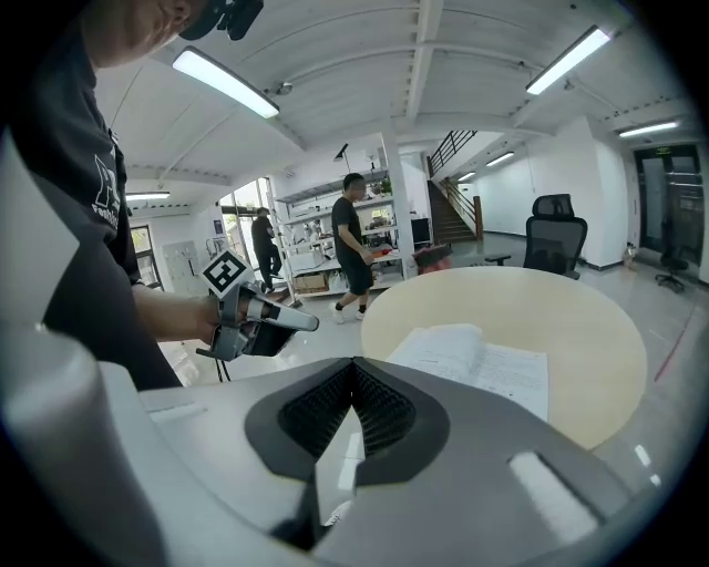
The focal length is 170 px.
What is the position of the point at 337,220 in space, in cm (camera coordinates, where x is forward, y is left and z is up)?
(158.4, 17.9, 56.6)

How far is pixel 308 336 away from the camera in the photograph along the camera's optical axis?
1867mm

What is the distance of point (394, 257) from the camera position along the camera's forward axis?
2486 mm

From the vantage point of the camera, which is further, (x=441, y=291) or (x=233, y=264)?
(x=441, y=291)

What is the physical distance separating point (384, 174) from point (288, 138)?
1568 millimetres

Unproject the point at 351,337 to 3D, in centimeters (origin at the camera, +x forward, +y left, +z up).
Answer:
(171.1, 4.1, -61.8)

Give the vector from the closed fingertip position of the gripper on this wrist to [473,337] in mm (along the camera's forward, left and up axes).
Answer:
(222, -278, -82)

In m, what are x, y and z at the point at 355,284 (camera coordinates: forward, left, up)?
(1.739, 0.006, -0.055)

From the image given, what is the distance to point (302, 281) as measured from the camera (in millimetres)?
2714

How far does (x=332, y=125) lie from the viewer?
2.160 meters

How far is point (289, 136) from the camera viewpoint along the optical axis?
6.579 feet

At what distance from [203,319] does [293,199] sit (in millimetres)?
2994

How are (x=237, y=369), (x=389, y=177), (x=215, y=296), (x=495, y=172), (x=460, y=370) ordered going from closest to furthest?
(x=215, y=296), (x=460, y=370), (x=237, y=369), (x=389, y=177), (x=495, y=172)

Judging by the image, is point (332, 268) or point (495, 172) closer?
point (332, 268)

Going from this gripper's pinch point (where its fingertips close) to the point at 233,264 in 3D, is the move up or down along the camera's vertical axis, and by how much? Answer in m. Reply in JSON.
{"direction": "up", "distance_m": 0.074}

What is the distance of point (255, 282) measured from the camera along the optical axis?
266 mm

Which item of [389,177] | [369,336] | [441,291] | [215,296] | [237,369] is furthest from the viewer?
[389,177]

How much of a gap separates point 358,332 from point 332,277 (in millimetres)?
1178

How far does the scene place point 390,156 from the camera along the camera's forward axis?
2.275 metres

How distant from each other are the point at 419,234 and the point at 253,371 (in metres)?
4.221

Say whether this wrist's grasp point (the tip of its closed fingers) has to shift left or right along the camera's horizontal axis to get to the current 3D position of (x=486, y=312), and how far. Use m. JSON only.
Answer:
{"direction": "right", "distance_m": 0.425}

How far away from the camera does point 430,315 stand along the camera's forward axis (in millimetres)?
524

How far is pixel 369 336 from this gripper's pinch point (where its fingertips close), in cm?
40.3

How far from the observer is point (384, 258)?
2.437 meters

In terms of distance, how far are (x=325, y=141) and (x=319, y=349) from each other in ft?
10.457

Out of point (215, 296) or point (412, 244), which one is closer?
point (215, 296)

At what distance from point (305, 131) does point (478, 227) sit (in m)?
4.729
